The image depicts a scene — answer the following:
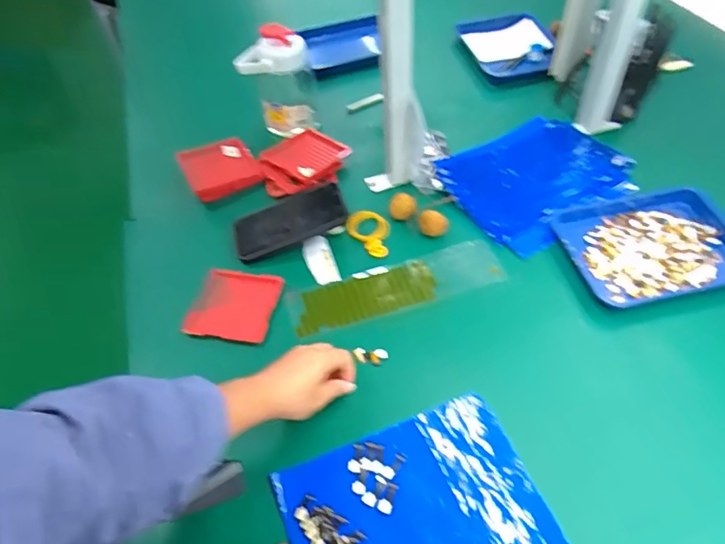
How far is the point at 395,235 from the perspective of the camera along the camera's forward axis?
2.341 feet

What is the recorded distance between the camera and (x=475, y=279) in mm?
672

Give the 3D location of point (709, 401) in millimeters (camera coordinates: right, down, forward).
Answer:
(401, 150, 602)

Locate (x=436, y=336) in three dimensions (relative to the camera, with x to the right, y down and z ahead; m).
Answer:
(0.089, 0.078, 0.626)

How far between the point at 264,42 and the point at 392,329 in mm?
481

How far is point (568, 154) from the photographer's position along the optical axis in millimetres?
797

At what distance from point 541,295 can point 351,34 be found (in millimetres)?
721

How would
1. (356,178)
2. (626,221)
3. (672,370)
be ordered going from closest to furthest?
(672,370), (626,221), (356,178)

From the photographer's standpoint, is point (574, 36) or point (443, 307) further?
point (574, 36)

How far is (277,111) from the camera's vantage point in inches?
31.89

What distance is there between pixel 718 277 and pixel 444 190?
0.35 meters

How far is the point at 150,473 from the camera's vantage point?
0.37 metres

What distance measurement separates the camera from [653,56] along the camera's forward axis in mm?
762

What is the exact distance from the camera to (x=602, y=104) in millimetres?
786

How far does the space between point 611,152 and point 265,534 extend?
712mm

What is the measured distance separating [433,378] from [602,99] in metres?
0.50

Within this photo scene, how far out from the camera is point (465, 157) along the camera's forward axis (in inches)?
30.85

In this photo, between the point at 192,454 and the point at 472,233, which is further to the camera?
the point at 472,233

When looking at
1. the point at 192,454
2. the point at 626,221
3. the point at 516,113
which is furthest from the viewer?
the point at 516,113

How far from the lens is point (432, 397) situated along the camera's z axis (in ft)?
2.05

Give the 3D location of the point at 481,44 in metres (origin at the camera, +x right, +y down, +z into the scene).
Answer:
(0.237, -0.452, 1.034)

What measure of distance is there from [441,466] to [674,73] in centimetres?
83.3

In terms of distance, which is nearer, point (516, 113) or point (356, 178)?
point (356, 178)
